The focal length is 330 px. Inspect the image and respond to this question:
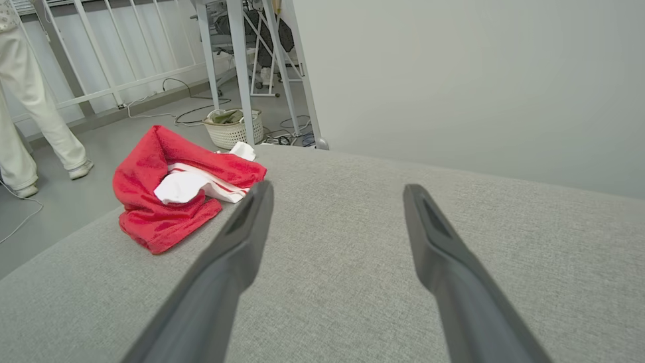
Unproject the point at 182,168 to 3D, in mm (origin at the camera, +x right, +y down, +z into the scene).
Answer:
(-201, -19, 466)

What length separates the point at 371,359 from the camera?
22.5 cm

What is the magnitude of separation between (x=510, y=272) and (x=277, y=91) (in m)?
2.622

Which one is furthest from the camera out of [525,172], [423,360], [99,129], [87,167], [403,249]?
[99,129]

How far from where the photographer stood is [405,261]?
29.2cm

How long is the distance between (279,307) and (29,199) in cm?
203.8

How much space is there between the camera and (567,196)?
0.348m

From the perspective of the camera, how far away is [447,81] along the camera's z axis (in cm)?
59.9

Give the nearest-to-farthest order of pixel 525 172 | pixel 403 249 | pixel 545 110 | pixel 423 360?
pixel 423 360
pixel 403 249
pixel 545 110
pixel 525 172

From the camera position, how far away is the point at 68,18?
237.7cm

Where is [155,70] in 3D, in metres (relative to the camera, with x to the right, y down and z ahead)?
(-1.540, -1.022, 2.926)

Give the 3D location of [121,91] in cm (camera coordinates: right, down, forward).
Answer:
(-175.1, -78.1, 277.1)

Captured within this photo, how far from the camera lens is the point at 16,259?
3.923 feet

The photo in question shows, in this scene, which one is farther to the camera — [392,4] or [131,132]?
[131,132]

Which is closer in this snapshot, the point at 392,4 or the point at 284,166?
the point at 284,166

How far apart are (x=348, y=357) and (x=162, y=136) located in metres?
0.385

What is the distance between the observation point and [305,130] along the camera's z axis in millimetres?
1744

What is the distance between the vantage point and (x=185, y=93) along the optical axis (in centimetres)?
312.6

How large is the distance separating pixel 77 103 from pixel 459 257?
3252mm

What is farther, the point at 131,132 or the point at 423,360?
the point at 131,132

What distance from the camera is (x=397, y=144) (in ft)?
2.472

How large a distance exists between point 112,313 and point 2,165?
5.992 ft

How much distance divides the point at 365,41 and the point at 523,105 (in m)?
0.333
